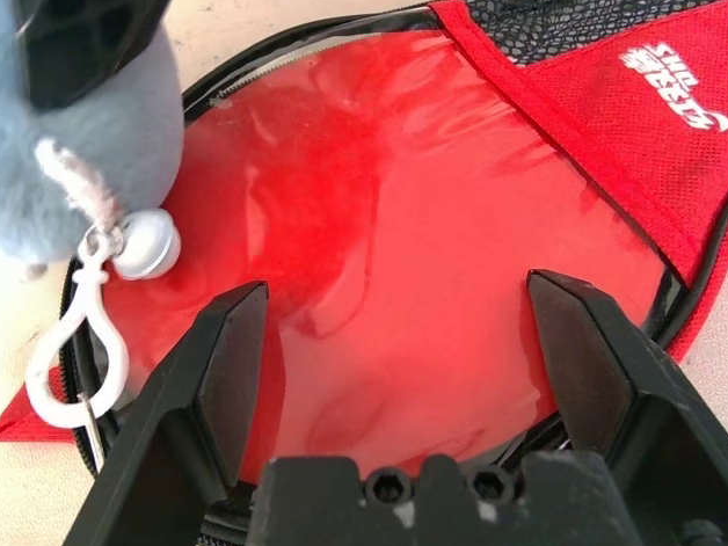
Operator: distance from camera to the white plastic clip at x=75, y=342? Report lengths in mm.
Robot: 130mm
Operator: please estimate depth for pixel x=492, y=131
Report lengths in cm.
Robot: 15.7cm
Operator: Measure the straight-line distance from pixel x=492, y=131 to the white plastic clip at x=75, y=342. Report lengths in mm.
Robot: 146mm
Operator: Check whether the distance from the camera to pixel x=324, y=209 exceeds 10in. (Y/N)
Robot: N
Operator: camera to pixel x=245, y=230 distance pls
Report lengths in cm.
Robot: 14.7cm
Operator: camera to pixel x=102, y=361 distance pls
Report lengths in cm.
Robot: 12.9cm
